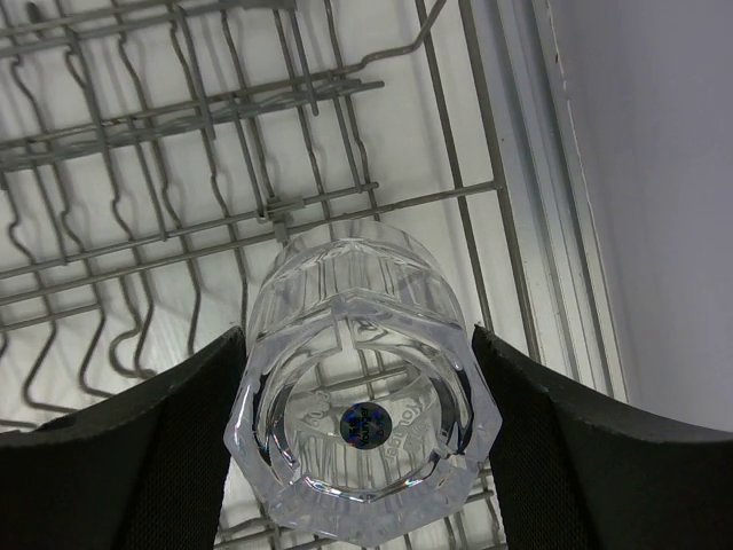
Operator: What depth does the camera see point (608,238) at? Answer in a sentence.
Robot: Point (608,238) is at a depth of 317 millimeters.
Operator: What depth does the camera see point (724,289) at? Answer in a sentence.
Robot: Point (724,289) is at a depth of 233 millimeters.
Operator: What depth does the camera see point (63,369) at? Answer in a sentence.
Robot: Point (63,369) is at a depth of 269 millimeters.
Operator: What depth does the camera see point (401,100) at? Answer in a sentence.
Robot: Point (401,100) is at a depth of 267 millimeters.
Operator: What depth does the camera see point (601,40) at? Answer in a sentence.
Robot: Point (601,40) is at a depth of 267 millimeters.
